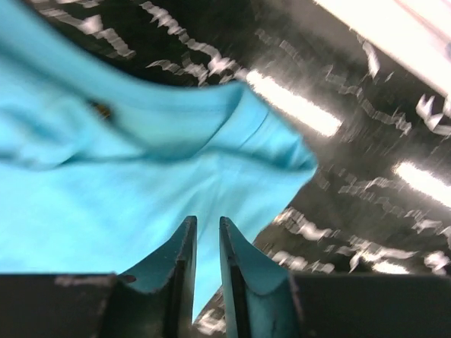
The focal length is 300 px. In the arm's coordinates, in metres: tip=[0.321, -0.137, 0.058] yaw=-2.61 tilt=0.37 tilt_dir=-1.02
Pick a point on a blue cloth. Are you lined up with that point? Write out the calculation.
Blue cloth: at (71, 191)
Going straight down, the gripper lands at: (208, 180)
Offset right in the picture ≈ -0.091 m
Offset up in the picture ≈ -0.008 m
Picture right, in the arm's axes = (cos(yaw), sin(yaw)) = (cos(-2.61), sin(-2.61)) = (-0.862, -0.507)
Picture up, in the arm's axes = (-sin(yaw), cos(yaw)) = (0.507, -0.862)
Move = offset right × picture right + offset up × picture up = -0.091 × (-0.862, -0.507) + (-0.008) × (0.507, -0.862) = (0.074, 0.053) m
New position = tip + move = (0.321, -0.137) + (0.074, 0.053) = (0.395, -0.084) m
Length of the move = √(0.074² + 0.053²) = 0.091 m
Lined up (within 0.02 m)? 0.091 ≥ 0.02, so no
